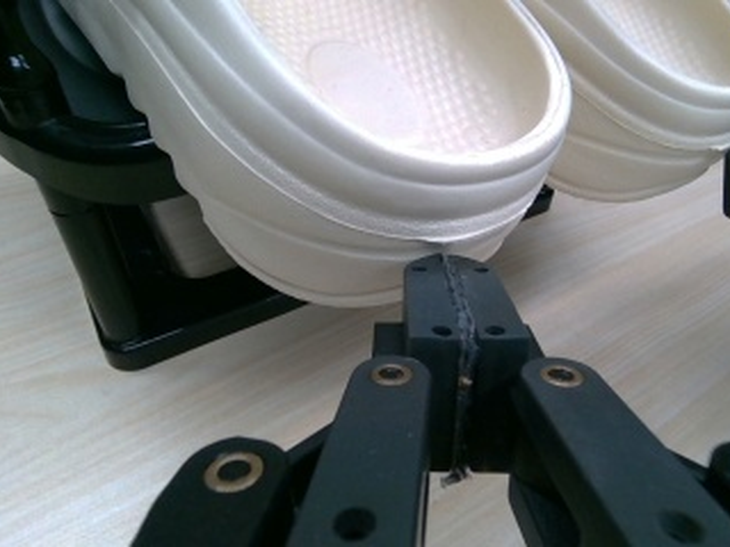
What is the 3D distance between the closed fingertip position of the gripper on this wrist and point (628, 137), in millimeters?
93

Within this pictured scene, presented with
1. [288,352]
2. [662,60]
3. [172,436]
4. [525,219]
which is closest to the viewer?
[662,60]

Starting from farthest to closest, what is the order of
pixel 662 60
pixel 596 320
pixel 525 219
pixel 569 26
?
1. pixel 525 219
2. pixel 596 320
3. pixel 662 60
4. pixel 569 26

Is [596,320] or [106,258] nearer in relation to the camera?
[106,258]

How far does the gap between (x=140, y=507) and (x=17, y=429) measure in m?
0.061

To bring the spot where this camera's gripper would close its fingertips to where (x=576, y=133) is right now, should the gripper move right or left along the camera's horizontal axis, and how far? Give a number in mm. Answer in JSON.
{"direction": "right", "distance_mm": 52}

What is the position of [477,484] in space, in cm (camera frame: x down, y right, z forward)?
(8.0, 4.3, 18.5)

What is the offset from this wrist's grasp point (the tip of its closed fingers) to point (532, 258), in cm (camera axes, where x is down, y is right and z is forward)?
(-1.6, 8.0, 17.0)

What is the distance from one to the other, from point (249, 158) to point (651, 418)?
0.657 ft

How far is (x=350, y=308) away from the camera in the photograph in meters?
0.249

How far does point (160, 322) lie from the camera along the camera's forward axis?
22.1 centimetres

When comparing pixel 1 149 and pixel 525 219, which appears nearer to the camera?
pixel 1 149

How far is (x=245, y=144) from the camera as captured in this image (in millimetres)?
107

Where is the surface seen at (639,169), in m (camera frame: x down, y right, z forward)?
(-0.035, 0.093, 0.160)

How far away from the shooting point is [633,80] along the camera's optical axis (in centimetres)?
14.1

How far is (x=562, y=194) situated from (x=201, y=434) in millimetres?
270

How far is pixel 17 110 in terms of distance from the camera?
0.476ft

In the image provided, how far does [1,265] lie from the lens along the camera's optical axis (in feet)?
0.856

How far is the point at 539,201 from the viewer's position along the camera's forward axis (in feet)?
1.013

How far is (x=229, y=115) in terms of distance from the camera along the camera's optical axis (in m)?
0.106

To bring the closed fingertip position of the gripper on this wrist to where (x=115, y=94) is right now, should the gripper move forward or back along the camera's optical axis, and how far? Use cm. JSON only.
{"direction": "forward", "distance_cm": 3.9}

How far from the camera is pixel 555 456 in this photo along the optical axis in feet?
0.193

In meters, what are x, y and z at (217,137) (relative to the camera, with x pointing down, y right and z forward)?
(-0.029, -0.031, 0.109)

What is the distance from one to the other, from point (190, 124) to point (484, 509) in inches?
6.27

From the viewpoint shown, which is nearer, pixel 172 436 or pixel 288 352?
pixel 172 436

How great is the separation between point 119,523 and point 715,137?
234 mm

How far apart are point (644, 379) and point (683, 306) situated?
0.066 m
